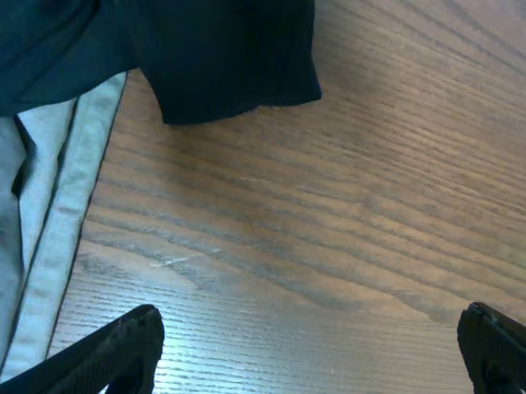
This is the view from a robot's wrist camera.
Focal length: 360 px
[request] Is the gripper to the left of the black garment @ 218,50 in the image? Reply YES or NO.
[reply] NO
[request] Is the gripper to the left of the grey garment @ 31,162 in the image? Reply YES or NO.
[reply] NO
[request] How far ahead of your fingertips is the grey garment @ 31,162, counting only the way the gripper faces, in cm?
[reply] 8.6 centimeters or so.
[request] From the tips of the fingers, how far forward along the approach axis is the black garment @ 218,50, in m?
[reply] It's 0.126 meters.
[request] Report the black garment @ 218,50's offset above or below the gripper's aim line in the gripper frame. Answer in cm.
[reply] It's 6.0 centimeters up.
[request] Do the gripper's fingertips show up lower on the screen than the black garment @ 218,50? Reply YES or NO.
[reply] YES.
